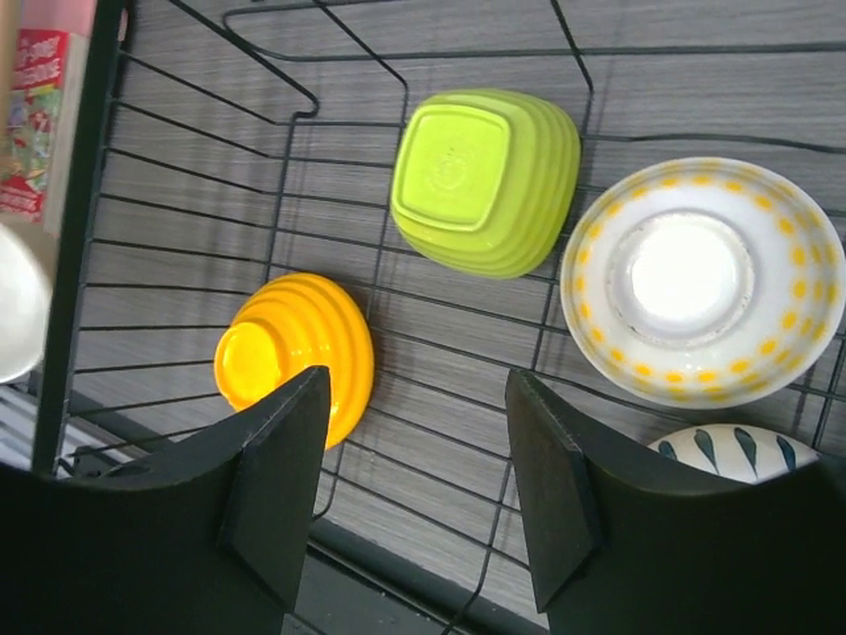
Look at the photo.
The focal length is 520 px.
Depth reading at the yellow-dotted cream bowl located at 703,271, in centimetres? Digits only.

19.9

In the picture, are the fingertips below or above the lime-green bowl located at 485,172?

below

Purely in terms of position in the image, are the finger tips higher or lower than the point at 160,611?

higher

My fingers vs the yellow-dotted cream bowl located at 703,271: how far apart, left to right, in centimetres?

11.0 right

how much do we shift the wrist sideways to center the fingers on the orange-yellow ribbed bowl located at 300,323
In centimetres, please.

7.5 left

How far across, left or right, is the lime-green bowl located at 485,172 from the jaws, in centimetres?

3.1 right

